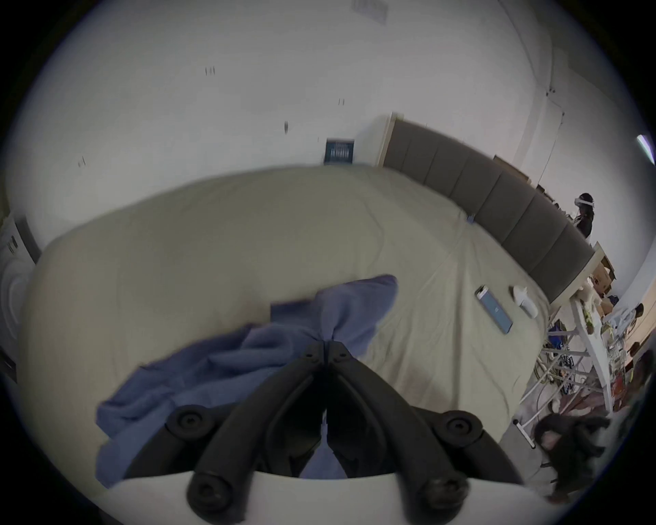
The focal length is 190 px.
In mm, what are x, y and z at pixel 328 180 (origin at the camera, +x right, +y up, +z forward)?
(0, 320, 702)

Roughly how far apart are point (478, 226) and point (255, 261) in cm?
79.1

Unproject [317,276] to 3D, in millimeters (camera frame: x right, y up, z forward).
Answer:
(-21, -25, 363)

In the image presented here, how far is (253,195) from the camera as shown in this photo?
550 millimetres

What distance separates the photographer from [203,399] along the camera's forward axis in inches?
6.61

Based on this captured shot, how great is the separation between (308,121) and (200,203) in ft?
2.039

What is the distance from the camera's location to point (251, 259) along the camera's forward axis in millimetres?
365

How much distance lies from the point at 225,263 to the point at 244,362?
21.0 centimetres

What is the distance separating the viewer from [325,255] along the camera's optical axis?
408 millimetres

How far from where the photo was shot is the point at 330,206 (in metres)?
0.558

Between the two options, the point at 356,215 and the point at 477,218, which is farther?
the point at 477,218

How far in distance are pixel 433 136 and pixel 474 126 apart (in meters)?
1.276

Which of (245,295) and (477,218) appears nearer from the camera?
(245,295)

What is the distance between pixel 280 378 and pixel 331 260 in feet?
1.089

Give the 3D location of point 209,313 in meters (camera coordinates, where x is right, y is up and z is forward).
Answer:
(-0.192, -0.082, 0.269)

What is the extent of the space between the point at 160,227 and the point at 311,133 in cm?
76.9

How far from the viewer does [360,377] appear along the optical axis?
0.238 feet

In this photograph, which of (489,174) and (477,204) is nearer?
(489,174)

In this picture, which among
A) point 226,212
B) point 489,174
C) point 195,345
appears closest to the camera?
point 195,345

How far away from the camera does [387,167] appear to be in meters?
0.983

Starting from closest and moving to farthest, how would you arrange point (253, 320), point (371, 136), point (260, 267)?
point (253, 320) → point (260, 267) → point (371, 136)

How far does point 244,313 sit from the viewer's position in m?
0.283

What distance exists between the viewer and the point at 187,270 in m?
0.318
